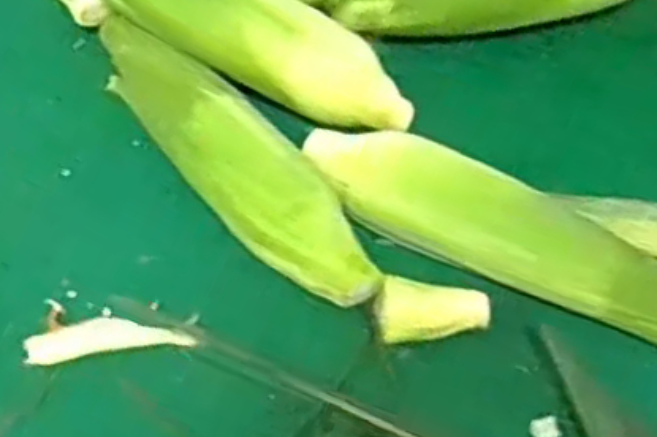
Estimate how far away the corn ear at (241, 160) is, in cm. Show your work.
Edges: (101, 28), (371, 298)
Real size ≈ 22.4 cm
Size in pixels = √((371 − 101)² + (298 − 28)²) = 382 px
Focal length ≈ 1000 px
Distance from the camera = focal length × real size ÷ size in pixels = 1000 × 22.4 ÷ 382 = 58.6 cm
